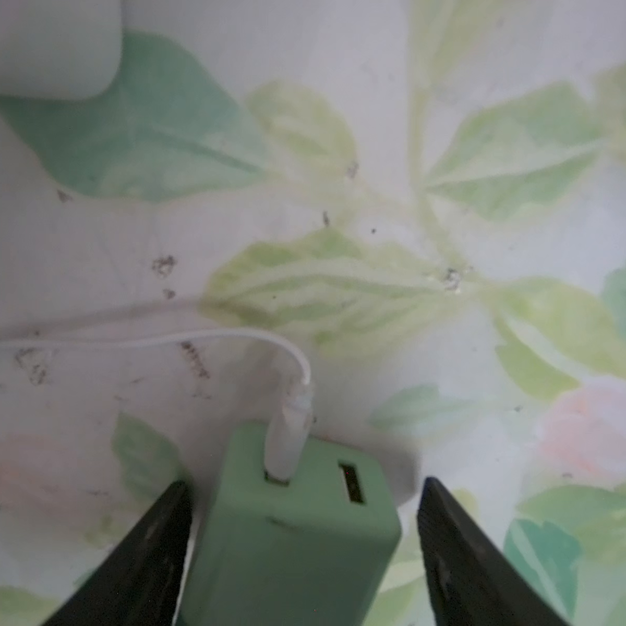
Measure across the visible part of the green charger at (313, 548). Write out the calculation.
True size: about 3.9 cm
Endpoints: (205, 519), (386, 568)
Size in pixels = sqrt((386 - 205)^2 + (568 - 519)^2) = 188 px
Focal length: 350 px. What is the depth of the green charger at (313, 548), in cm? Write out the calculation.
Depth = focal length * true size / size in pixels = 350 * 3.9 / 188 = 7.3 cm
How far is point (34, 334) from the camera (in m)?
0.080
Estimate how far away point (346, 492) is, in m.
0.077
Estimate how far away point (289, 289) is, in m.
0.080
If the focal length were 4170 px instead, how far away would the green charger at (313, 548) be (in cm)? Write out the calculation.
Depth = focal length * true size / size in pixels = 4170 * 3.9 / 188 = 86.5 cm
